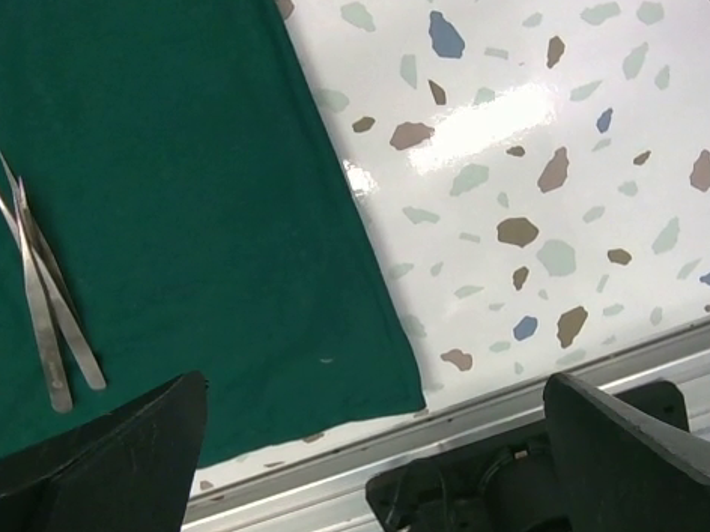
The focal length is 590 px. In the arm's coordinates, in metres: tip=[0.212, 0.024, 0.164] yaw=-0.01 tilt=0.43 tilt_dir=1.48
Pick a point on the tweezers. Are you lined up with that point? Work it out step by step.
Tweezers: at (53, 307)
Where the gripper would land: (367, 214)
Offset right in the image ≈ -0.161 m
Offset up in the image ≈ -0.045 m
Image right, in the arm's axes = (cos(yaw), sin(yaw)) = (cos(-0.01), sin(-0.01)) = (1.000, -0.010)
Image up, in the arm's axes = (-sin(yaw), cos(yaw)) = (0.010, 1.000)
Move = offset right × image right + offset up × image up = -0.161 × (1.000, -0.010) + (-0.045) × (0.010, 1.000) = (-0.161, -0.043) m
Target = tip + move = (0.212, 0.024) + (-0.161, -0.043) = (0.051, -0.019) m
Distance to move = √((-0.161)² + (-0.043)²) = 0.167 m
Lined up (within 0.02 m)? 0.167 ≥ 0.02, so no
